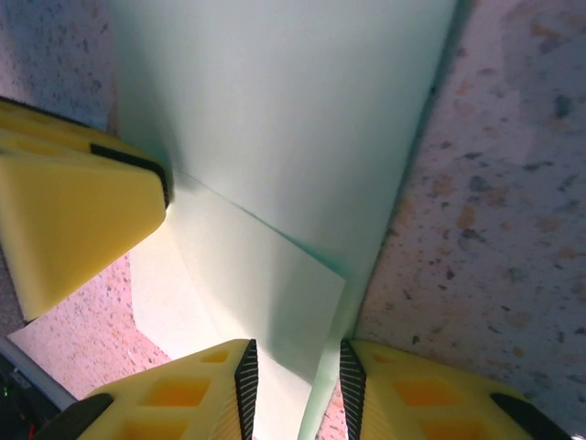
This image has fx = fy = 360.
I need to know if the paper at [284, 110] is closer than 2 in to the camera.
nope
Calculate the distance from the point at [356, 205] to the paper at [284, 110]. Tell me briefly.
Close to 1.0 in.
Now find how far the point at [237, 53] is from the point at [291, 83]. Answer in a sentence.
It's about 0.6 in.
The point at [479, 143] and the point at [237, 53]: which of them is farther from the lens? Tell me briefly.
the point at [237, 53]
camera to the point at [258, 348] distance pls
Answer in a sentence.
The point at [258, 348] sits about 4.5 in away.
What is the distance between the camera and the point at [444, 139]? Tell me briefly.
About 2.5 in.
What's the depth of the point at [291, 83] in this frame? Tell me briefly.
Approximately 3.0 in.
